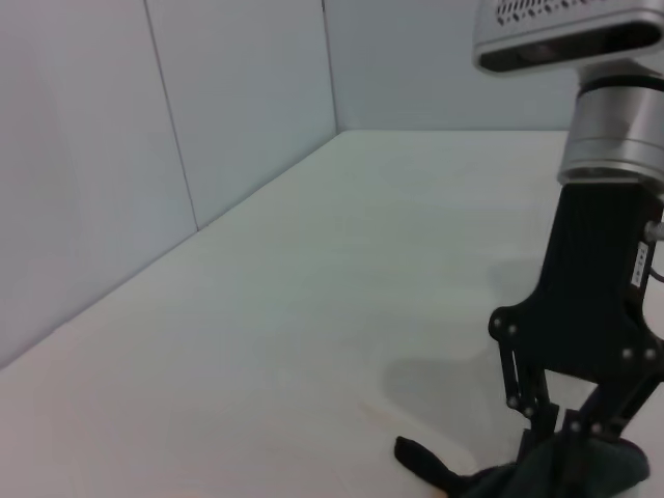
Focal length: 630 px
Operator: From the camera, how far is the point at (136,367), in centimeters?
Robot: 49.6 cm
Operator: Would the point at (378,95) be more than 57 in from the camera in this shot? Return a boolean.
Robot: False
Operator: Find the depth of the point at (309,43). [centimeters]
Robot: 90.8 cm
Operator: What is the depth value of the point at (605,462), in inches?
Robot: 12.2 in
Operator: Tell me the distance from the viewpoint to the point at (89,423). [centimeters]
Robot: 44.1 cm
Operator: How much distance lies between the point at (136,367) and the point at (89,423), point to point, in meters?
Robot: 0.063 m
